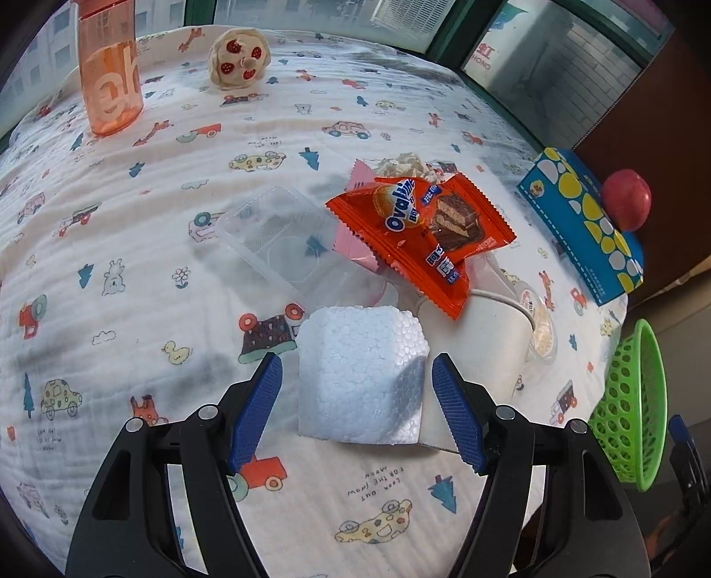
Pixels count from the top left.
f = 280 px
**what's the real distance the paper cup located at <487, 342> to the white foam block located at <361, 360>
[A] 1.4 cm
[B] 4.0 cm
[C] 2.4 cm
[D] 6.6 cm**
D

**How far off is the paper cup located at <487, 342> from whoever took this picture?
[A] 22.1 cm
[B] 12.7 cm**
B

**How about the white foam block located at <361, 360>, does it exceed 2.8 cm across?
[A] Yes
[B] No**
A

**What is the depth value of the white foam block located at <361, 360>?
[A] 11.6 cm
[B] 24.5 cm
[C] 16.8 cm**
A

